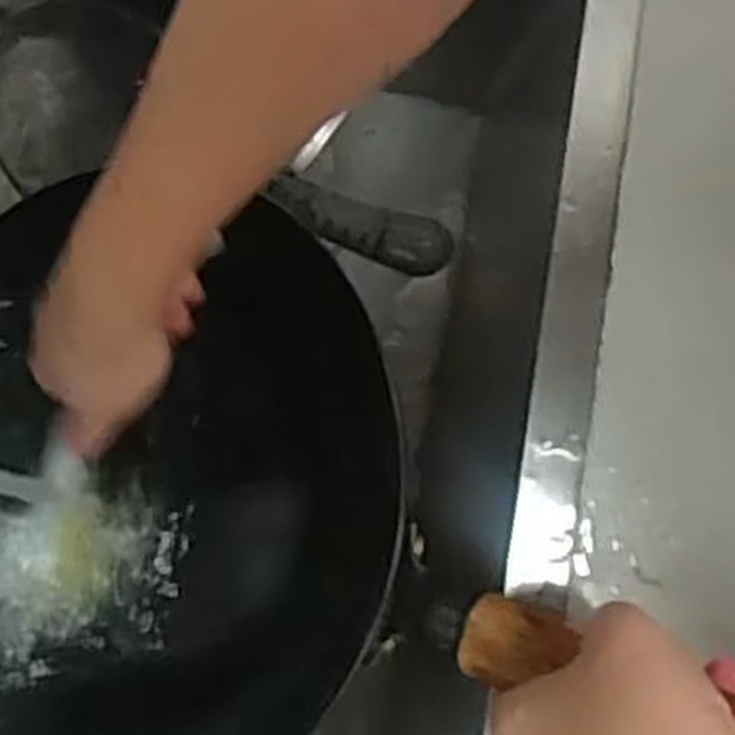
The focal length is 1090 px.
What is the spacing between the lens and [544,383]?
19.41 inches

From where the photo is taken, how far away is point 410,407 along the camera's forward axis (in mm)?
679

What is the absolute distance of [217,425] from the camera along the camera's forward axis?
0.729 metres

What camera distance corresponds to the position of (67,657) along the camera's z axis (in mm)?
600

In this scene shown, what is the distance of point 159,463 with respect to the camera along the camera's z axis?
2.310 ft

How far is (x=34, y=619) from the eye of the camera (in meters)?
0.597

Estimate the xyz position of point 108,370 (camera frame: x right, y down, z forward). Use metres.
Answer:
(-0.108, 0.001, 0.449)

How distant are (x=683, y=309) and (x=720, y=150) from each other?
0.243ft

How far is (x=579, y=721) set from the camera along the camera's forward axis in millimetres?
386

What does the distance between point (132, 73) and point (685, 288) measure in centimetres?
37.4

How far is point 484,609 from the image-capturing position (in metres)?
0.452

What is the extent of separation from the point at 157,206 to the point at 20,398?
11.58 inches

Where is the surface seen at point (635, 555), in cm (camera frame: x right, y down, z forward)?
(10.6, 7.3, 47.9)

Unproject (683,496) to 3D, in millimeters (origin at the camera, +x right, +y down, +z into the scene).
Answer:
(127, 50, 484)

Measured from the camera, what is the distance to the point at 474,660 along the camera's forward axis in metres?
0.442
